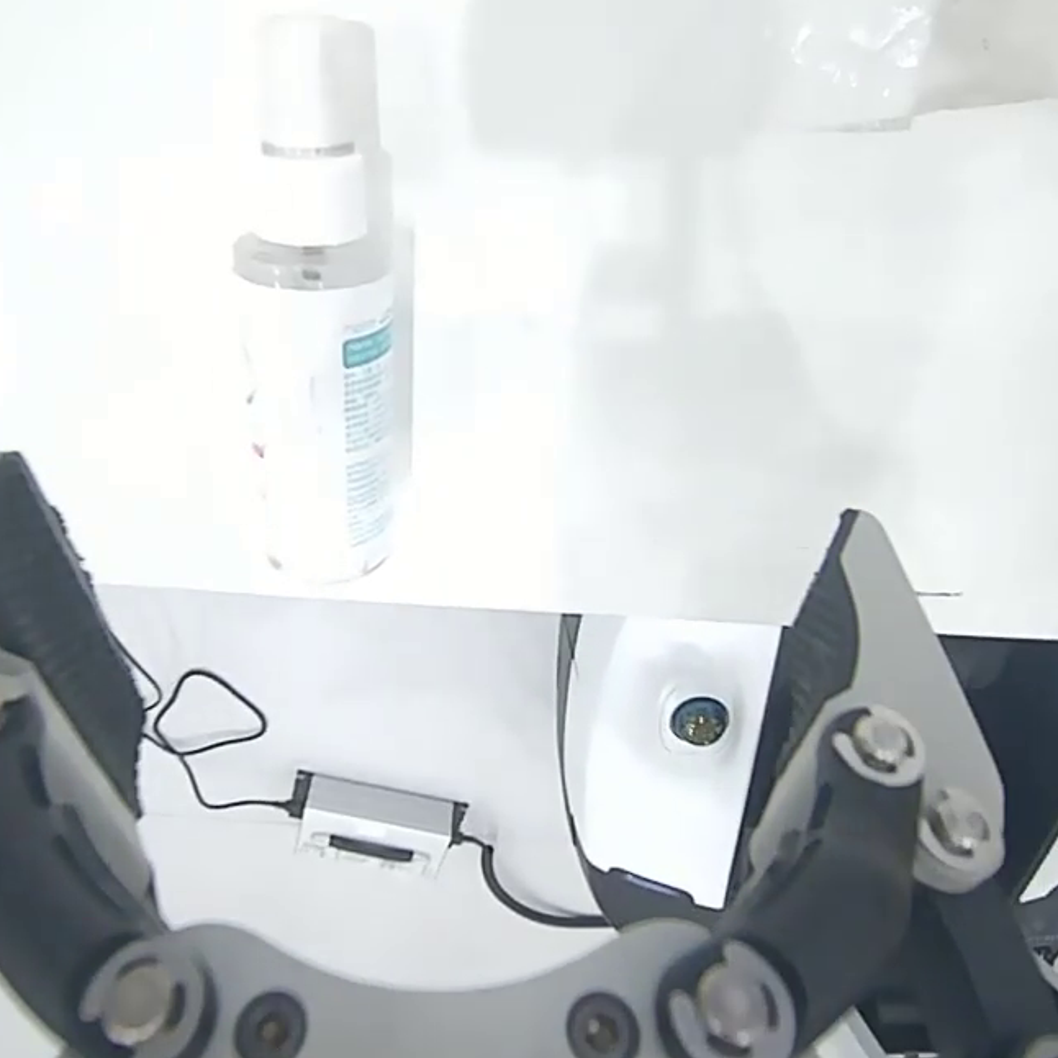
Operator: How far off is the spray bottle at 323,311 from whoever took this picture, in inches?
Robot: 7.2 inches
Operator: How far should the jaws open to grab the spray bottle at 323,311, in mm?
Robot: 37 millimetres
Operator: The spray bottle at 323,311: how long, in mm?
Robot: 141 millimetres
